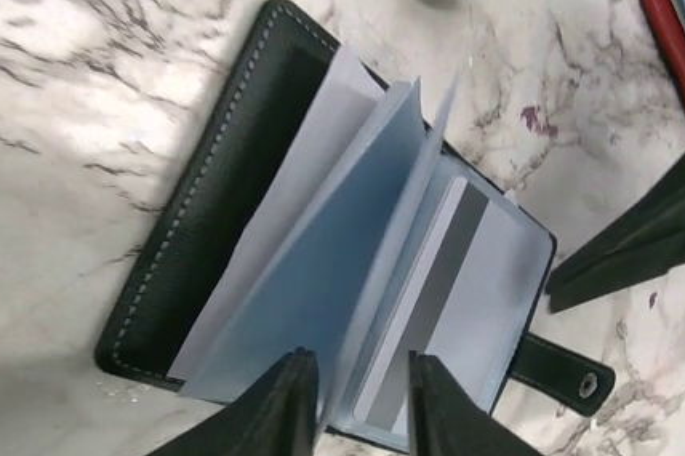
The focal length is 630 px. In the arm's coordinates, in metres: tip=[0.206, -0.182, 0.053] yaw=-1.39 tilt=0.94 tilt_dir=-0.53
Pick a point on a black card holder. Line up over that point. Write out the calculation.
Black card holder: at (279, 71)
Spot straight below the gripper: (285, 336)
Offset right in the image: about 0.005 m
Offset up in the image: about 0.070 m
Image right, in the arm's axes = (cos(yaw), sin(yaw)) = (cos(-1.39), sin(-1.39)) = (0.180, -0.984)
Image up, in the arm's axes = (-sin(yaw), cos(yaw)) = (0.984, 0.180)
Move = offset right * image right + offset up * image up = 0.005 * (0.180, -0.984) + 0.070 * (0.984, 0.180) = (0.070, 0.008) m
Goal = tip + move = (0.206, -0.182) + (0.070, 0.008) = (0.276, -0.174) m
Length of the move = sqrt(0.070^2 + 0.008^2) = 0.070 m
Lined up to begin with (within 0.02 m)? 0.070 >= 0.02, so no
